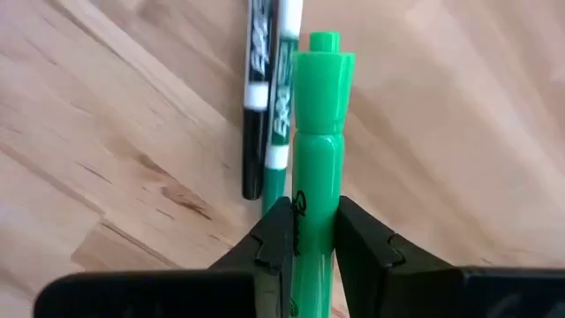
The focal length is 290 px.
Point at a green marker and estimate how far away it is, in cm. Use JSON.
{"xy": [316, 151], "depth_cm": 8.5}
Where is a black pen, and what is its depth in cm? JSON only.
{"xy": [256, 97], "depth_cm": 12.6}
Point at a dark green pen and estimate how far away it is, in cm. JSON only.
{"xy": [281, 105], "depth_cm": 12.7}
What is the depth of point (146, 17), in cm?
12.7
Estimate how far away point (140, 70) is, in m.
0.134
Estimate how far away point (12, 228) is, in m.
0.165
